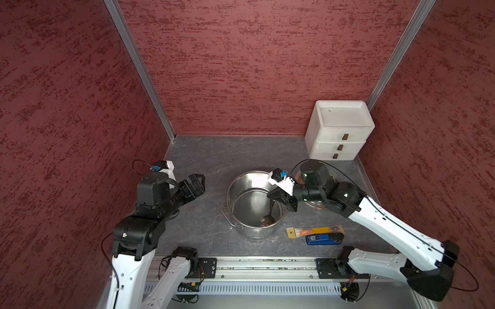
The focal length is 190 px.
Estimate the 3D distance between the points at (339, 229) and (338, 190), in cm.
45.8
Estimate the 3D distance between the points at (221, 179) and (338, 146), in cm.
66.5
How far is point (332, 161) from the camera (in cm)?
109.3
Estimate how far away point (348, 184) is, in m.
0.502
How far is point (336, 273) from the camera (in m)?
0.735
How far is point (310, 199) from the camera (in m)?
0.563
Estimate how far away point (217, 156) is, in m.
1.142
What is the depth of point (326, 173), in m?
0.507
